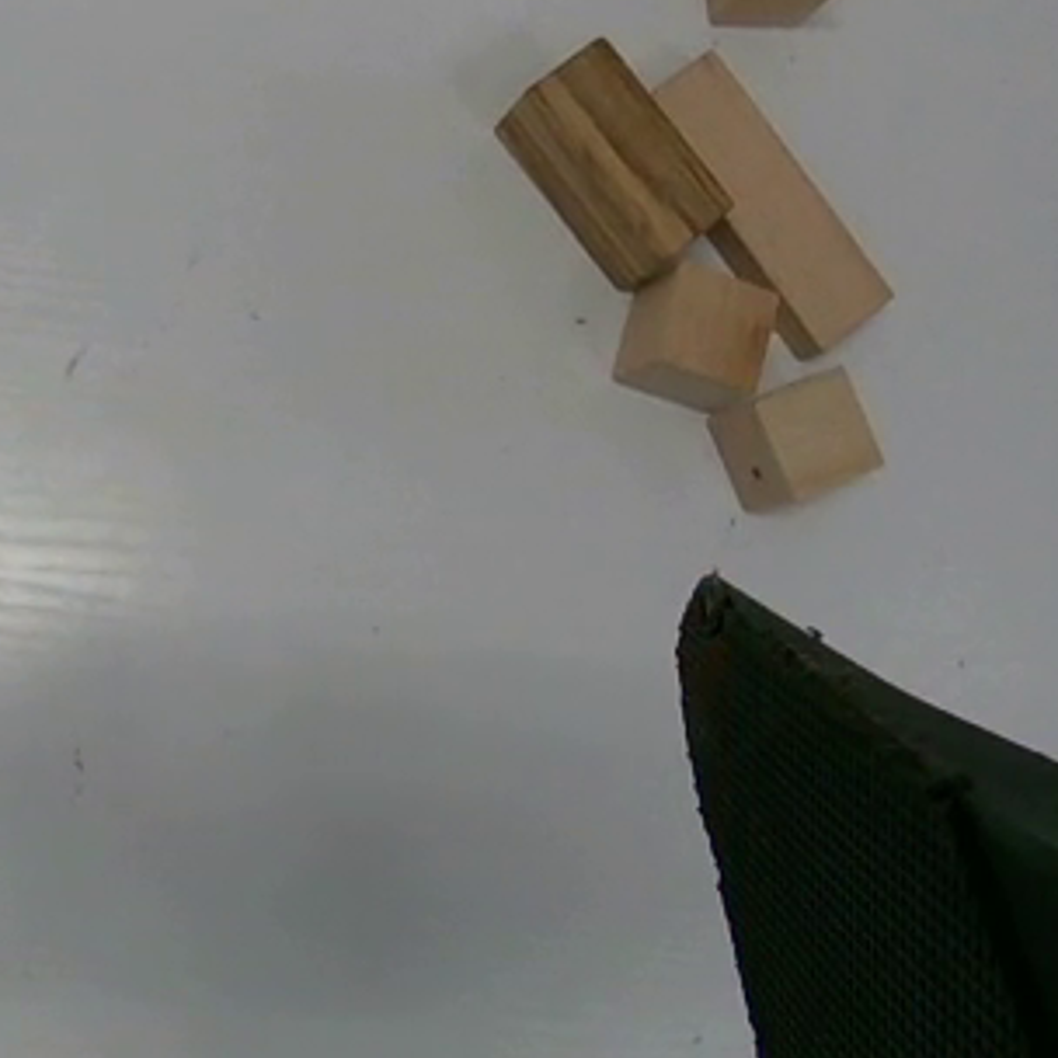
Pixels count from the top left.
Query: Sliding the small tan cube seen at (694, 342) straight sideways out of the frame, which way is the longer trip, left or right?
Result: left
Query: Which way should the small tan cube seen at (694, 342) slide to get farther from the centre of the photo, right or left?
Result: right
